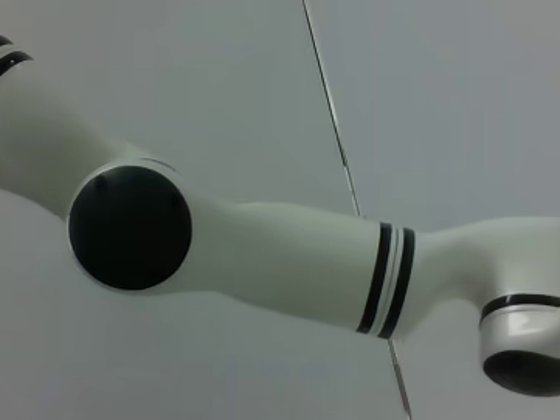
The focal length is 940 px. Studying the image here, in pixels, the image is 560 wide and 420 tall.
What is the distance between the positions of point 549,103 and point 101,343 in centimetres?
46.4

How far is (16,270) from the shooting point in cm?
83.9

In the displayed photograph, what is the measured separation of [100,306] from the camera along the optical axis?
84.0cm

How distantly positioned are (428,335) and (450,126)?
19.4 centimetres

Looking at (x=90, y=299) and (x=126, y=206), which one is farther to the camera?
(x=90, y=299)

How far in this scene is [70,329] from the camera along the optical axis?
836 mm

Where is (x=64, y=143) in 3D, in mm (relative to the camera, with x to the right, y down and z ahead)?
(-104, -32, 455)

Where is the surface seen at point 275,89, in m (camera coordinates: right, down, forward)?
(-0.004, -0.112, 0.871)

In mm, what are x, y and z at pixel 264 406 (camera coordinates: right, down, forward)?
(-14, 177, 837)

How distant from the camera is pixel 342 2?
2.891 ft

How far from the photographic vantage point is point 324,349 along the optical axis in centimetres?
84.6

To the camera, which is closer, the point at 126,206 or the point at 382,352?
the point at 126,206

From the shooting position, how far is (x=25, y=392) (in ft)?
2.717

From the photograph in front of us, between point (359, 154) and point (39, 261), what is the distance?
1.005 ft

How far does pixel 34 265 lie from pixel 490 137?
432 millimetres

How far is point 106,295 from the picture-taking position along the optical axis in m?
0.841

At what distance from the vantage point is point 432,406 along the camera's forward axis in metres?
0.851

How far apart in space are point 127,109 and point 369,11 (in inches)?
9.50

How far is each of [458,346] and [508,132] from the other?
20.2 cm

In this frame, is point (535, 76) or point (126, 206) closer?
point (126, 206)

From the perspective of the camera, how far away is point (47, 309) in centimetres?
83.7
